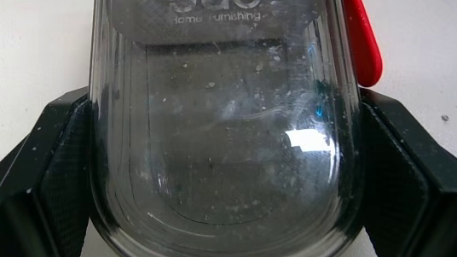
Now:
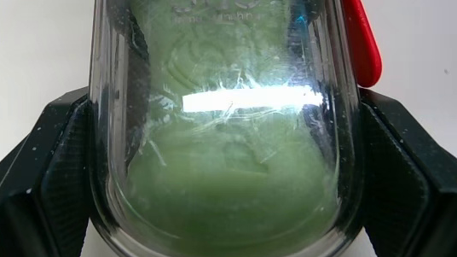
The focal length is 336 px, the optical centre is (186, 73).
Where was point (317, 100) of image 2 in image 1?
moved
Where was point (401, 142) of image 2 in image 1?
on the gripper
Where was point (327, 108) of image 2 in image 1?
moved
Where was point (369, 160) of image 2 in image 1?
on the gripper
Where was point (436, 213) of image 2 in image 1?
on the gripper
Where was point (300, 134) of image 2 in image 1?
moved
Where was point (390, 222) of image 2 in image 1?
on the gripper
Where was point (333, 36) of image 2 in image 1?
on the gripper
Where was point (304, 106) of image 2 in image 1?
moved
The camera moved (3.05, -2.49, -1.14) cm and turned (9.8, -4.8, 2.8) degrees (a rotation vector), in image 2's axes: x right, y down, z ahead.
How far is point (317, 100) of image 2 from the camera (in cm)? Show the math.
Same point in image 1: it moved, so can't triangulate
Estimated depth ≈ 7.2 cm
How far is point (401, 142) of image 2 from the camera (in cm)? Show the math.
Same point in image 1: it moves with the camera, so can't triangulate
Estimated depth ≈ 6.4 cm
